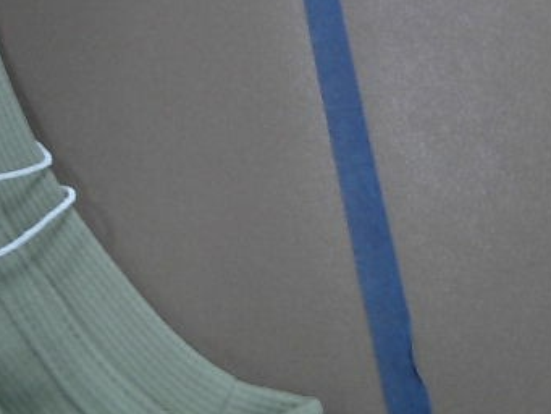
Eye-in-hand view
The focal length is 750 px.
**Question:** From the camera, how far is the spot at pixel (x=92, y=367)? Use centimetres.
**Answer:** 17.0 cm

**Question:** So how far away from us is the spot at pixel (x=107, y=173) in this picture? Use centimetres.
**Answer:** 19.1 cm

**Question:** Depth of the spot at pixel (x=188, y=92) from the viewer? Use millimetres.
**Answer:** 201 mm

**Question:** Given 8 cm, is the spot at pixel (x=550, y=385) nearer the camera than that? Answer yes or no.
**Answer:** no

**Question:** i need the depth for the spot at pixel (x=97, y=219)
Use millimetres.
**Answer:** 186 mm

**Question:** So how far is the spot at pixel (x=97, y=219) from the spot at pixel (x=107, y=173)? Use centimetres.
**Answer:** 1.3 cm

